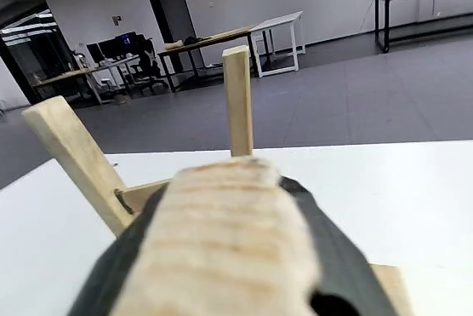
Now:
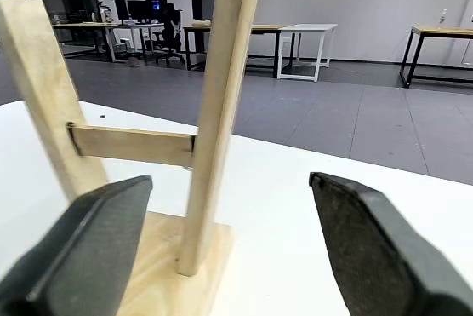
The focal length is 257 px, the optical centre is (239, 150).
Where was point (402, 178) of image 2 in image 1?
[402, 148]
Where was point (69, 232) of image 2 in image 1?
on the gripper
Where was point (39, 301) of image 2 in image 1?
on the gripper
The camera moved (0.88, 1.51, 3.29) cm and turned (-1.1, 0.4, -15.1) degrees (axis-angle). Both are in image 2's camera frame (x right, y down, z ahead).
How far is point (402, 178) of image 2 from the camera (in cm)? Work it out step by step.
Same point in image 1: (402, 148)
Lens distortion: small
Corrected for the turn = (402, 148) rotated by (1.1, -0.4, 15.1) degrees = (395, 185)
Shift in x = 395 - 402 = -7 px, too small to triangulate
Depth ~ 36.1 cm
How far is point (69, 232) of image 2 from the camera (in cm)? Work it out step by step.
Same point in image 1: it moves with the camera, so can't triangulate
Depth ~ 5.9 cm
